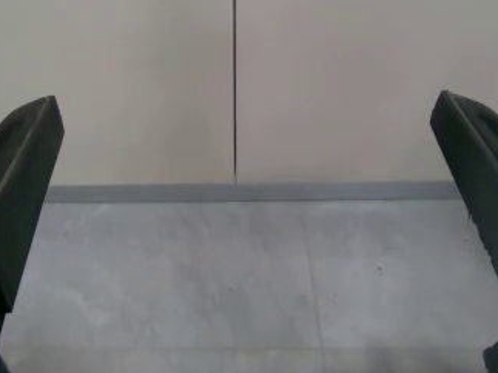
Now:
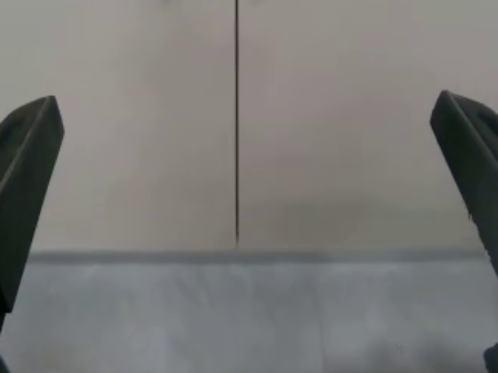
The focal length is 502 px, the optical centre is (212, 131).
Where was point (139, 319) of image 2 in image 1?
[147, 249]
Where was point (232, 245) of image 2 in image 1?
[230, 178]
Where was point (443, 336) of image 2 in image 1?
[418, 262]
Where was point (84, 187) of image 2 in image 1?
[100, 118]
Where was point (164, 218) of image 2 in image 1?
[170, 150]
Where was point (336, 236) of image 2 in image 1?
[323, 169]
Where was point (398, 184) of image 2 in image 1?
[375, 116]
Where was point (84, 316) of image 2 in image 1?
[97, 247]
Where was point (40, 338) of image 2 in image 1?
[58, 265]
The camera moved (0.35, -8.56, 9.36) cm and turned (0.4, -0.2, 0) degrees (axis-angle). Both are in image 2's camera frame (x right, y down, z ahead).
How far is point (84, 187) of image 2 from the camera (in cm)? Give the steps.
Same point in image 1: (100, 118)
Lens distortion: small
With the camera's turn undone = (100, 118) rotated by (-0.4, 0.2, 0) degrees = (102, 122)
Shift in y = 122 - 187 = -65 px
Pixels from centre = 122 - 131 = -9 px
Depth = (focal length * move down - pixels from centre * move ahead) / shift = (502 * (-8.56) - (-9) * 9.36) / (-65) = (-4297.12 - (-84.24)) / (-65) = -4212.88 / (-65) = 64.8 cm
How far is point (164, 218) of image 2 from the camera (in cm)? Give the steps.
Same point in image 1: (170, 150)
Lens distortion: small
With the camera's turn undone = (170, 150) rotated by (-0.4, 0.2, 0) degrees = (172, 154)
Shift in y = 154 - 218 = -64 px
Pixels from centre = 154 - 131 = 23 px
Depth = (focal length * move down - pixels from centre * move ahead) / shift = (502 * (-8.56) - 23 * 9.36) / (-64) = (-4297.12 - 215.28) / (-64) = -4512.4 / (-64) = 70.5 cm
